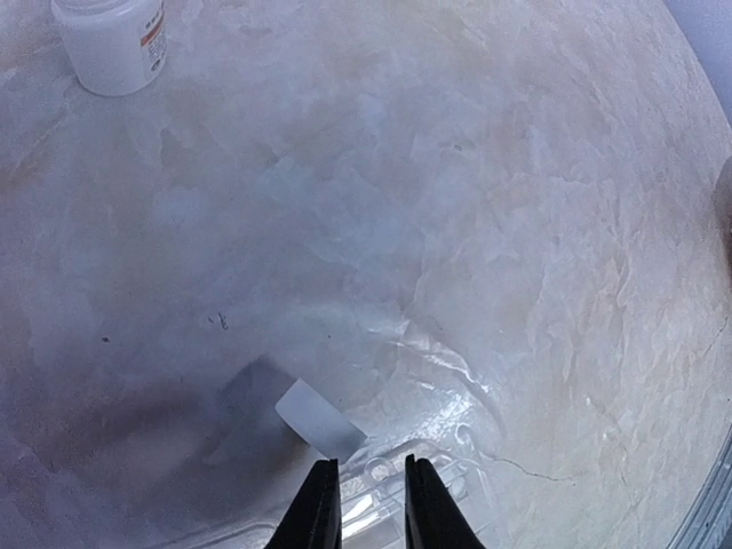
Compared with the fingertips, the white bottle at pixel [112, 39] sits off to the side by 7 cm to the left.
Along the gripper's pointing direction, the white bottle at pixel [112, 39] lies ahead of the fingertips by 4 cm.
